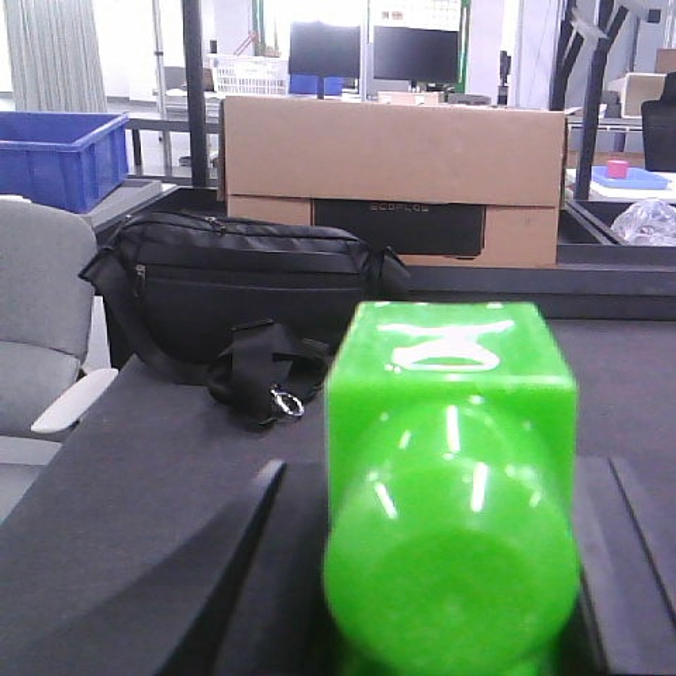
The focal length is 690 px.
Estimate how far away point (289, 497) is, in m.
0.10
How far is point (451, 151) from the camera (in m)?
0.92
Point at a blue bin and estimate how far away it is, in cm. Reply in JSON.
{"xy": [57, 155], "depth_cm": 133.3}
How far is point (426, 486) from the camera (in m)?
0.07
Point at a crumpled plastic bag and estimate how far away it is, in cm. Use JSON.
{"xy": [669, 220], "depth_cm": 169.8}
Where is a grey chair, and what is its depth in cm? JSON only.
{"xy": [41, 324], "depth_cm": 111.9}
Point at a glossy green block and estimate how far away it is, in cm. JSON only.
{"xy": [451, 407], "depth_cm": 8.3}
